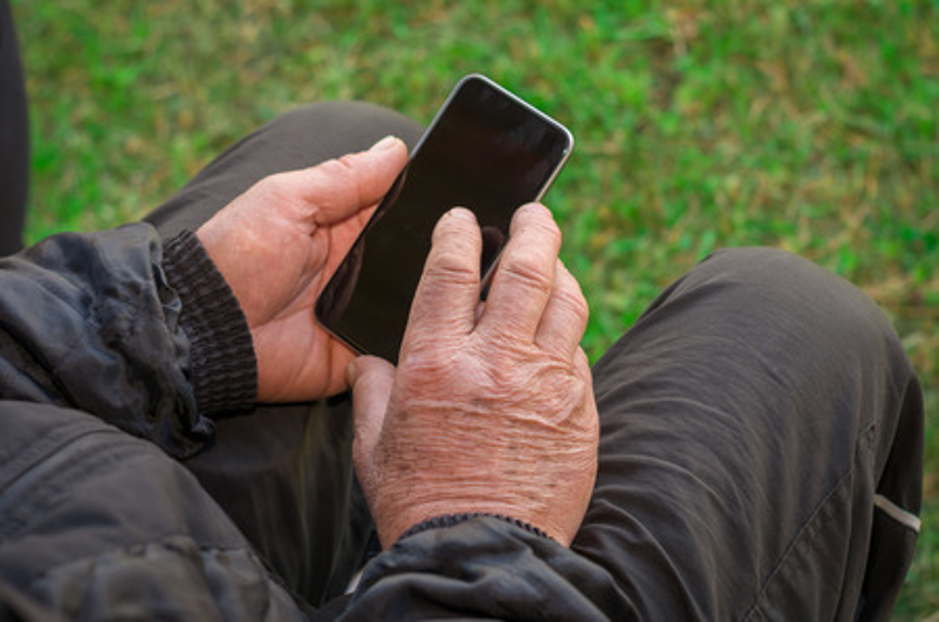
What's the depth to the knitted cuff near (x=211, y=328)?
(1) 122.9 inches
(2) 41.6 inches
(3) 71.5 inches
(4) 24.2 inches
4
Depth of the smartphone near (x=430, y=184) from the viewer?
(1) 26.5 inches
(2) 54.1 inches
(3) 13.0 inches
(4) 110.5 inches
1
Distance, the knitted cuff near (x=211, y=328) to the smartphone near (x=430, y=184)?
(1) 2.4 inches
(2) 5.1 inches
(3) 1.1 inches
2
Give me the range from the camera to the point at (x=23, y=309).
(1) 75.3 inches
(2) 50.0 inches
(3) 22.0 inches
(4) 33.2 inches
3
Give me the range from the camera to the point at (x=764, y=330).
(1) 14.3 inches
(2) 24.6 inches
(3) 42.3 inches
2
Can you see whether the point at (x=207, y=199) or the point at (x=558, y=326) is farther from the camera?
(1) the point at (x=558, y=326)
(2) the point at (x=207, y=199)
2
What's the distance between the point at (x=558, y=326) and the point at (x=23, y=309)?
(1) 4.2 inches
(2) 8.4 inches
2
